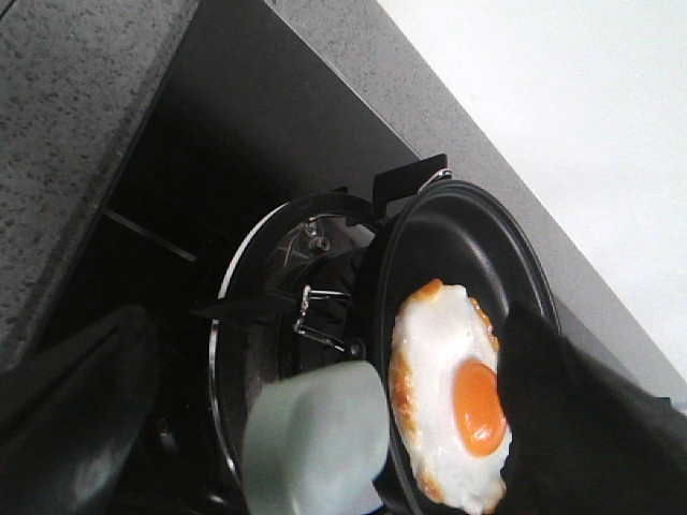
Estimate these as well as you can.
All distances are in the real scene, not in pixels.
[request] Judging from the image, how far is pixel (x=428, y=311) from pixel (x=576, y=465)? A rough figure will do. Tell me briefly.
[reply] Looks like 153 mm.
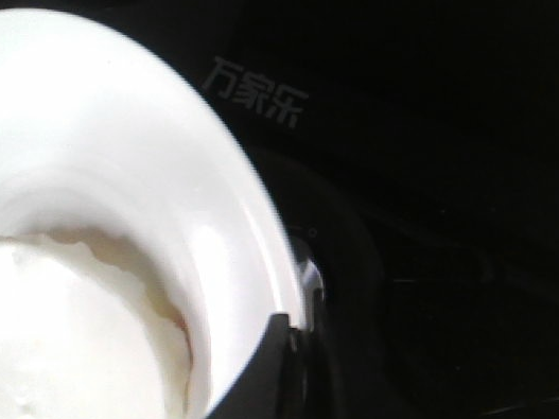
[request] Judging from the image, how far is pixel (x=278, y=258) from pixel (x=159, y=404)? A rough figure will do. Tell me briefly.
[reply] Looks like 50 mm.
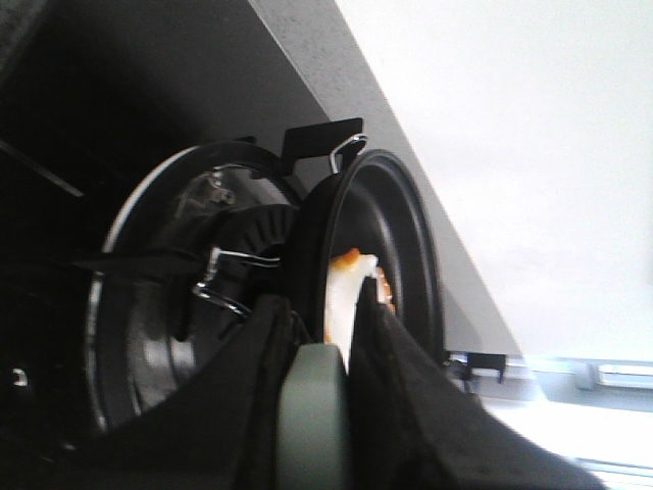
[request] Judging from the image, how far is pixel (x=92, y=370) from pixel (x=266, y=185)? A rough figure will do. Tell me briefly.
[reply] Looks like 136 mm.
